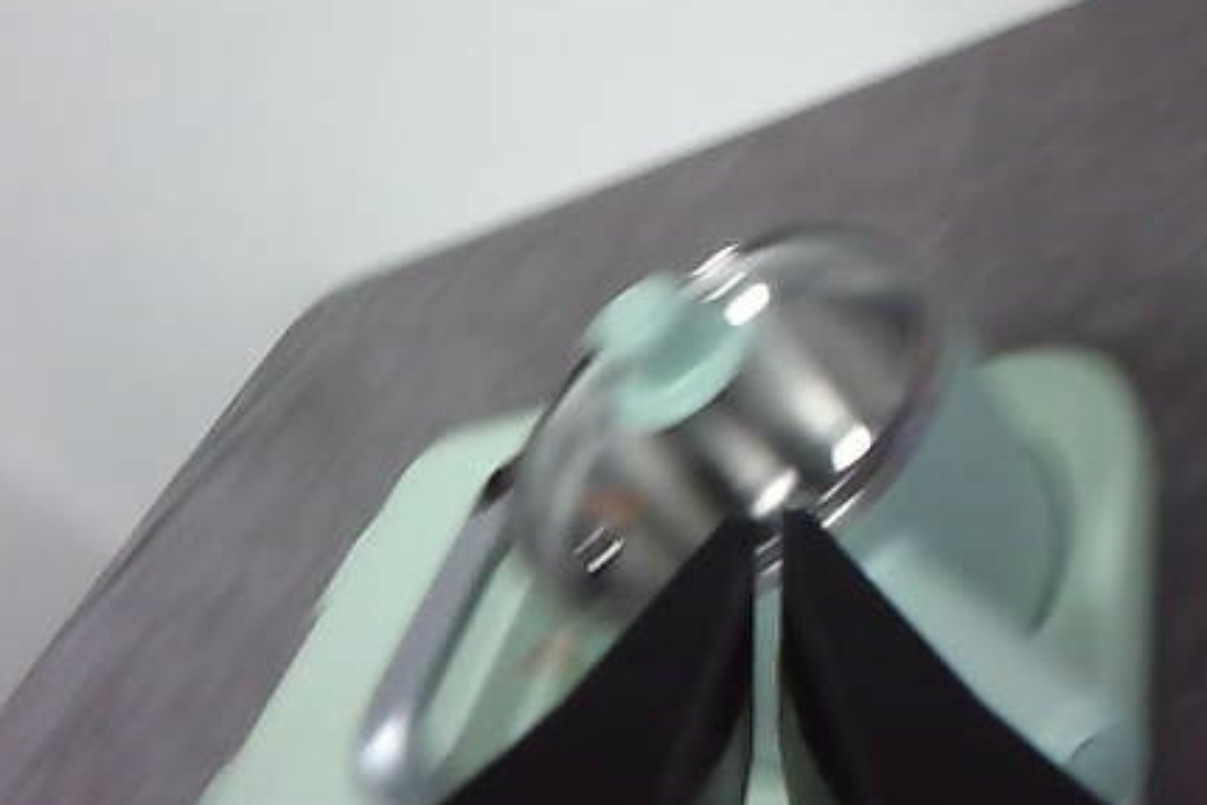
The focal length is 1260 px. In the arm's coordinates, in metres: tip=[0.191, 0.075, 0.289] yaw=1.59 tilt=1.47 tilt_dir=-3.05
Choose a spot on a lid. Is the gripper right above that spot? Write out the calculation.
Lid: at (767, 405)
Going straight down, the gripper lands: below the picture
Error right in the picture ≈ -0.087 m
Error up in the picture ≈ 0.253 m
Picture right, in the arm's axes = (cos(yaw), sin(yaw)) = (cos(1.59), sin(1.59)) = (-0.019, 1.000)
Picture up, in the arm's axes = (-sin(yaw), cos(yaw)) = (-1.000, -0.019)
Move = error right × picture right + error up × picture up = -0.087 × (-0.019, 1.000) + 0.253 × (-1.000, -0.019) = (-0.251, -0.092) m
Goal = tip + move = (0.191, 0.075) + (-0.251, -0.092) = (-0.060, -0.017) m
Length of the move = √((-0.251)² + (-0.092)²) = 0.267 m
Lined up (within 0.02 m)? 0.267 ≥ 0.02, so no
